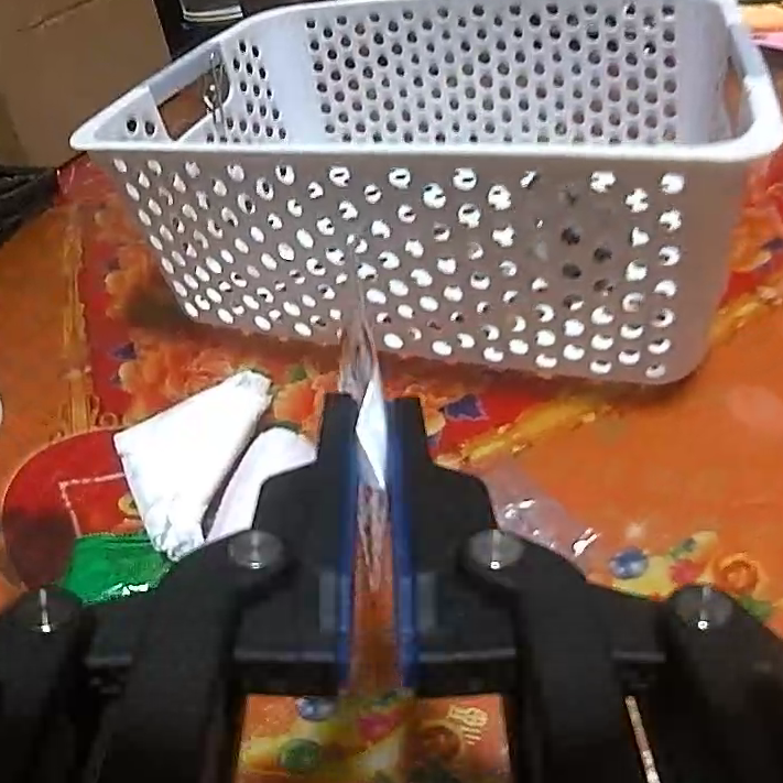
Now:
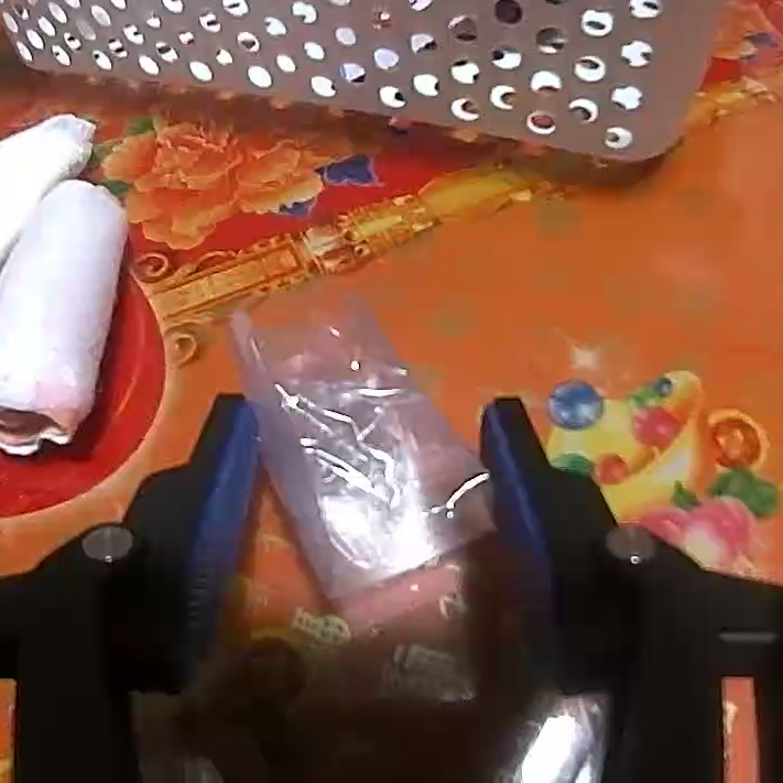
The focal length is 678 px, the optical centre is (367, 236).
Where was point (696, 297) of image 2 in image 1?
[715, 478]
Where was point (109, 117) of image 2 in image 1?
[270, 366]
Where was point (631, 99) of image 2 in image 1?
[662, 346]
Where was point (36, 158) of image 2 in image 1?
[233, 410]
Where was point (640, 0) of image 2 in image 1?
[663, 285]
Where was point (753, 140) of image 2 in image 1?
[764, 342]
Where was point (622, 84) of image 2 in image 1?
[655, 337]
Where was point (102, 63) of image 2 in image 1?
[262, 325]
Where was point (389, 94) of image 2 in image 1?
[490, 353]
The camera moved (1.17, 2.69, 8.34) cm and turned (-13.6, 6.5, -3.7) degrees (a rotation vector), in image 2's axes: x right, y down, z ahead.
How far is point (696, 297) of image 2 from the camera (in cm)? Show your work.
In image 1: (715, 478)
Lens distortion: too large to triangulate
Depth: about 17.1 cm
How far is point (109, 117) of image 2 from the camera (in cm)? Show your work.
In image 1: (270, 366)
Lens distortion: too large to triangulate
Depth: about 24.7 cm
